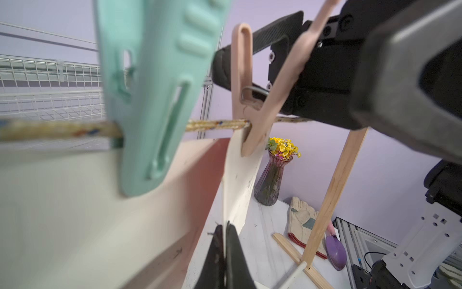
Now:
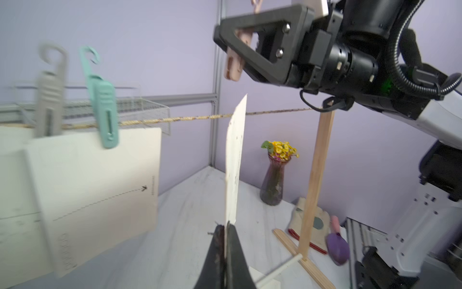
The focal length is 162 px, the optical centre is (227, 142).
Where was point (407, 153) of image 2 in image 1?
[403, 160]
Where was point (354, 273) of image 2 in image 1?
[352, 277]
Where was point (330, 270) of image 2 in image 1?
[332, 276]
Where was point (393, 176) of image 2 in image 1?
[387, 180]
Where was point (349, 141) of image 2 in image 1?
hidden
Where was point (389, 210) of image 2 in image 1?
[377, 212]
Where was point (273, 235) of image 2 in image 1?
[273, 240]
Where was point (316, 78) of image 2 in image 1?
moved
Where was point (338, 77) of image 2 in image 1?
moved
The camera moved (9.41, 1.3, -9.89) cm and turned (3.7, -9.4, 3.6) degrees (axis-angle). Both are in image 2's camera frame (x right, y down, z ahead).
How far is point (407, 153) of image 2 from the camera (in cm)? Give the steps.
Match in image 1: (403, 160)
Lens distortion: small
With the camera's turn undone = (403, 160) rotated by (-3.7, 9.4, -3.6) degrees = (478, 161)
Parallax in x = 478 − 407 = 71 px
Pixels from centre = 478 − 227 = 251 px
Depth = (focal length × move right − pixels from centre × move ahead) / parallax = (162 × 9.41 − 251 × (-9.89)) / 71 = (1524.42 − (-2482.39)) / 71 = 4006.81 / 71 = 56.4 cm
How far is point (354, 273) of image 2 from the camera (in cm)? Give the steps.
Match in image 1: (352, 277)
Lens distortion: small, but non-square pixels can throw off triangulation
Depth ≈ 49.7 cm
